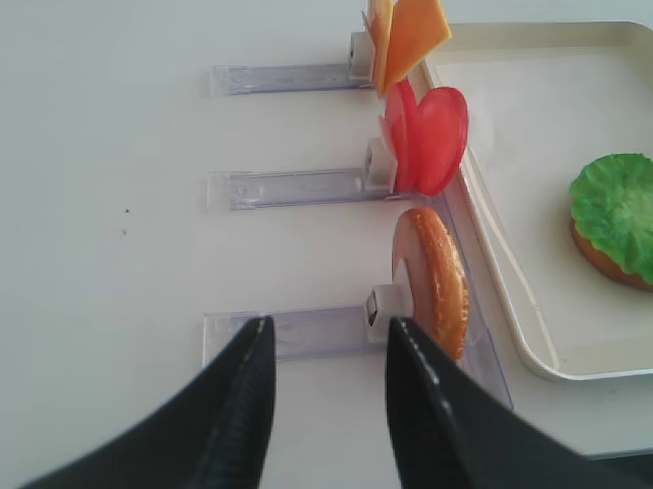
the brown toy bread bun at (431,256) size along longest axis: 7.9 centimetres
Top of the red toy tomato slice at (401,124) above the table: 8.3 centimetres
